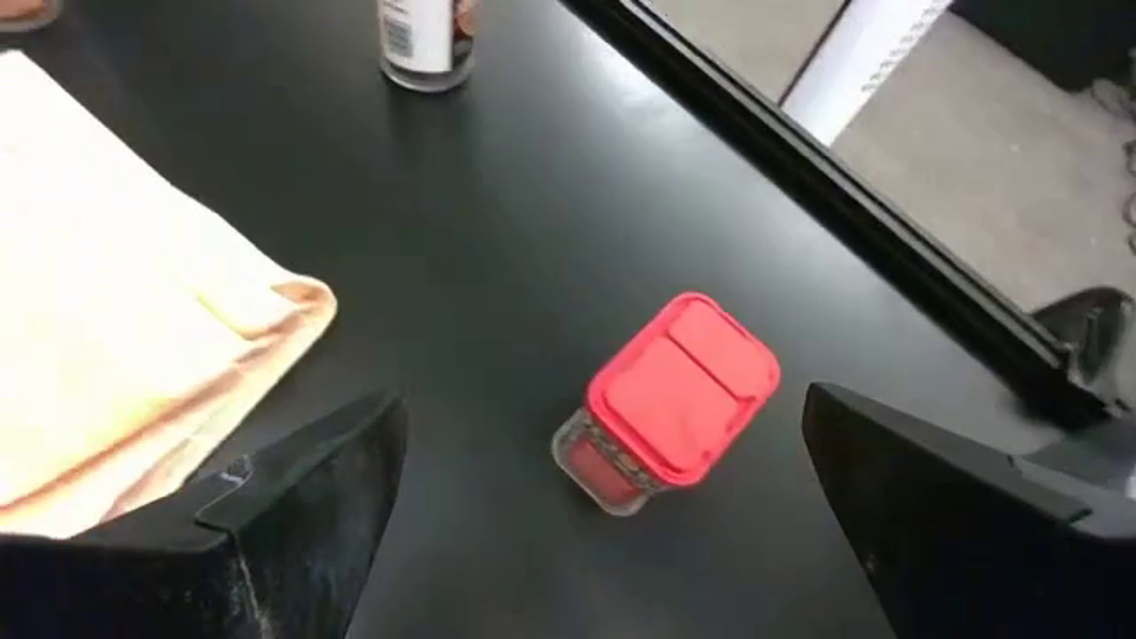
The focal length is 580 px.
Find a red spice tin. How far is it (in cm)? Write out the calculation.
Location: (684, 384)
Edge pixels: (610, 361), (719, 457)
Size in pixels = √((719 - 610)² + (457 - 361)²) = 145 px
Physical size ≈ 4.8 cm
Distance from the camera = focal length · physical size / size in pixels = 580 · 4.8 / 145 = 19.2 cm
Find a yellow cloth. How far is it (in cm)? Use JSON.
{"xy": [160, 322], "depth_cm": 22.3}
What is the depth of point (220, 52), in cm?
33.3
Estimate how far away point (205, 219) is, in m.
0.254
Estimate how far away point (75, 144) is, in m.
0.285
